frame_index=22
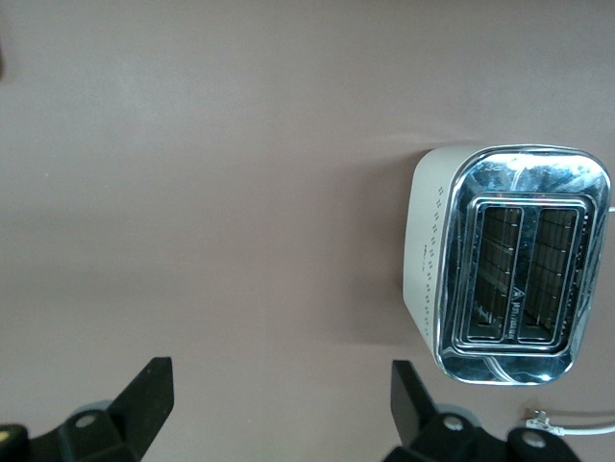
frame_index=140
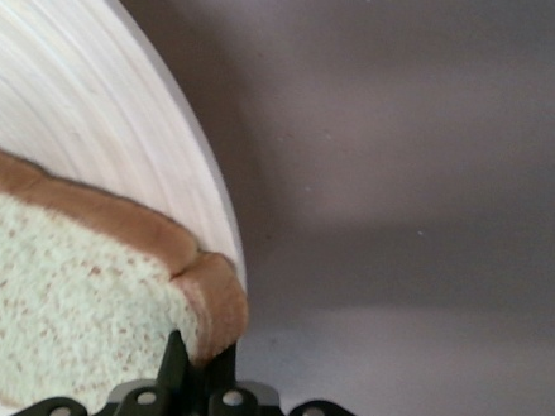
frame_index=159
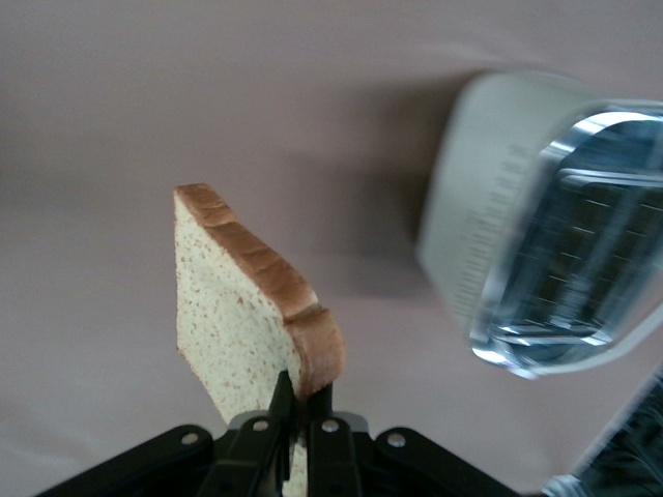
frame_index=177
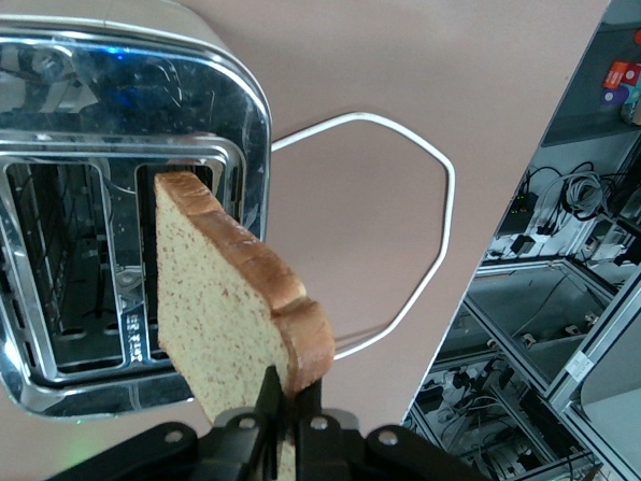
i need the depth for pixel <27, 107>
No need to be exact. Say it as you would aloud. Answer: seventeen centimetres
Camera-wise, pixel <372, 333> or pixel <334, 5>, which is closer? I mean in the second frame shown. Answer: pixel <334, 5>
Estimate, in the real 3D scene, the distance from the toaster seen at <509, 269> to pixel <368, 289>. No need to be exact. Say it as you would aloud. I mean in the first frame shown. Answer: twenty-three centimetres
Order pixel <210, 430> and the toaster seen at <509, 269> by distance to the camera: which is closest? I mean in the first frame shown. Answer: the toaster seen at <509, 269>
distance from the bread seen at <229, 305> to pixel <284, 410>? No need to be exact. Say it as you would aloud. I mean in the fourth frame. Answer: five centimetres
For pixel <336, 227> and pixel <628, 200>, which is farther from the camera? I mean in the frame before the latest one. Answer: pixel <336, 227>
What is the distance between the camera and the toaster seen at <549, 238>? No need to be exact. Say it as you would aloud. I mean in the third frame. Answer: thirty-one centimetres
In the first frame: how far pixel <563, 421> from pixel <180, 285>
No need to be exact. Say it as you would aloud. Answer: sixty-five centimetres
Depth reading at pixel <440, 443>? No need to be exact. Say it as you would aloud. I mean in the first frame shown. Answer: ten centimetres
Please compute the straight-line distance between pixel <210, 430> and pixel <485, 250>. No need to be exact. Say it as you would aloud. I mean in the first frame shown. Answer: fifty-three centimetres
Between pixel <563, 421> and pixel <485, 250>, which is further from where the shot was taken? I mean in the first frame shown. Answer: pixel <563, 421>
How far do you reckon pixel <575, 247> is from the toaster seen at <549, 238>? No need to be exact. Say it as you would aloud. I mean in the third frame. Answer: four centimetres
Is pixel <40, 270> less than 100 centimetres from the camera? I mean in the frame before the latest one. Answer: yes
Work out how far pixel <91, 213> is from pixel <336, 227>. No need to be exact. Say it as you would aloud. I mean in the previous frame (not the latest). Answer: twenty-seven centimetres
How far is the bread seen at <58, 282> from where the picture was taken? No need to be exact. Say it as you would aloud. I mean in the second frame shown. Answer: sixteen centimetres
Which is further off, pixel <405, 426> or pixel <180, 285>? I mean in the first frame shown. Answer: pixel <180, 285>
